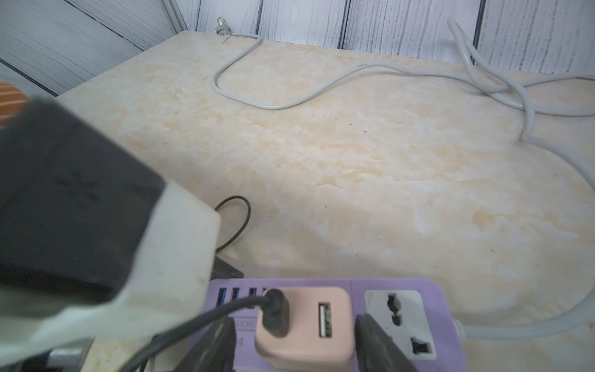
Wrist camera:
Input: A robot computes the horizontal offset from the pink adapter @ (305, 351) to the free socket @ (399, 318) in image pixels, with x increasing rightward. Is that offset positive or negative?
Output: positive
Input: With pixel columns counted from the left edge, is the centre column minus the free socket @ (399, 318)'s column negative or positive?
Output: negative
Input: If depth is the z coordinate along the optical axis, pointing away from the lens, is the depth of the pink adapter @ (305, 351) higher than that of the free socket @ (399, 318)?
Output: no
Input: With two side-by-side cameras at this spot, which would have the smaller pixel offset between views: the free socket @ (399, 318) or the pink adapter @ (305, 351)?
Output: the free socket
